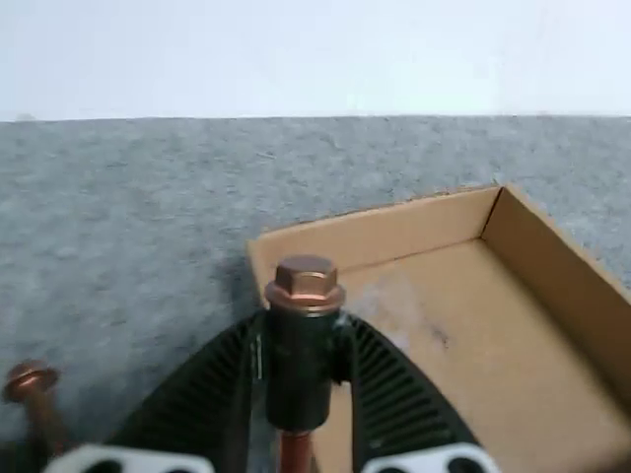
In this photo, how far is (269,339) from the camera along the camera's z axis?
0.115 metres

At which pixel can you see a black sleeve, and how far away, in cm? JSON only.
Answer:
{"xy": [298, 370], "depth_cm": 11.3}

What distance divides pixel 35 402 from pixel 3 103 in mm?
270

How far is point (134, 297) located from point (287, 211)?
11.2cm

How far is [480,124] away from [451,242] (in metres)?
0.176

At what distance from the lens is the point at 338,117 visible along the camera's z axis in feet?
1.319

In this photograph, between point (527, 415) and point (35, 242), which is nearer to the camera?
point (527, 415)

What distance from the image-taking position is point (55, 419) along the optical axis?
0.196 meters

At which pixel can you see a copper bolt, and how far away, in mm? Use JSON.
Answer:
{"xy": [307, 282], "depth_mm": 111}

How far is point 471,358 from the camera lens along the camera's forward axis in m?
0.224

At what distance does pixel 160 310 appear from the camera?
241 mm

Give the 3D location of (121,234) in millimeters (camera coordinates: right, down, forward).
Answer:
(-131, -2, 286)

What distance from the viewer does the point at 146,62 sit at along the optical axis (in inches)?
13.62

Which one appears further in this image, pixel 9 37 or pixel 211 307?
pixel 9 37

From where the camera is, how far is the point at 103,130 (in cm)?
37.8

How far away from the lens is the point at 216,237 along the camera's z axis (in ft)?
0.938

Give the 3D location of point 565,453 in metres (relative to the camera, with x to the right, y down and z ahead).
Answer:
(0.102, 0.093, 0.190)

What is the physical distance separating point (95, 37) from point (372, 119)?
23.0cm

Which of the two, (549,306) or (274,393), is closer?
(274,393)

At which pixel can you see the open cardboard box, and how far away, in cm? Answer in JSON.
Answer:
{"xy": [444, 297], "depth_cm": 25.3}
